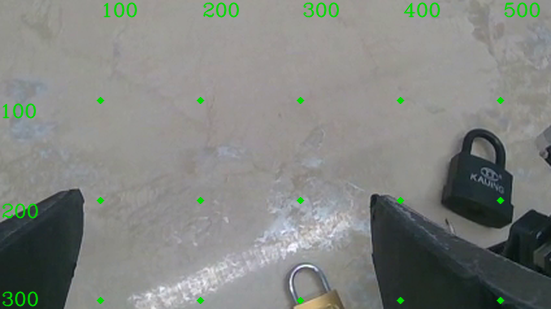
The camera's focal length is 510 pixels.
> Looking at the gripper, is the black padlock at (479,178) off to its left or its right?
Right.
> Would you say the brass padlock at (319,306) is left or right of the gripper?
Right.
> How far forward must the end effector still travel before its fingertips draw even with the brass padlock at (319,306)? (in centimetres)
6.4 centimetres.
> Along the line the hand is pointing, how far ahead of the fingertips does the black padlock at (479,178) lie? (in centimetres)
16.7 centimetres.
